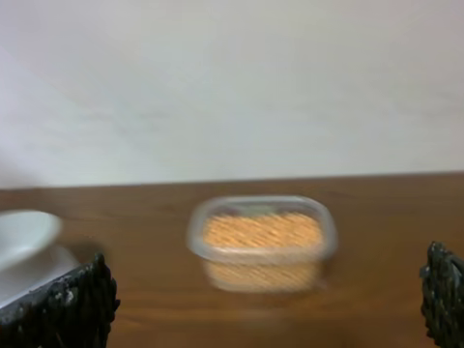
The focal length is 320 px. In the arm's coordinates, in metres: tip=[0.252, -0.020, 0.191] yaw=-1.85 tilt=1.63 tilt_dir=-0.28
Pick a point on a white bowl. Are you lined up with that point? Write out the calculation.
White bowl: pixel (4, 240)
Going straight down, the gripper lands: below the image
Gap right in the image ~ -0.306 m
Gap up in the image ~ 0.230 m
Image right, in the arm's axes = (cos(yaw), sin(yaw)) = (cos(-1.85), sin(-1.85)) = (-0.276, -0.961)
Image up, in the arm's axes = (-sin(yaw), cos(yaw)) = (0.961, -0.276)
Move = gap right * image right + gap up * image up = -0.306 * (-0.276, -0.961) + 0.230 * (0.961, -0.276) = (0.305, 0.231) m
Target = tip + move = (0.252, -0.020) + (0.305, 0.231) = (0.557, 0.211) m
Length of the move = sqrt(0.305**2 + 0.231**2) = 0.383 m
Lined up (within 0.02 m)? 0.383 >= 0.02, so no
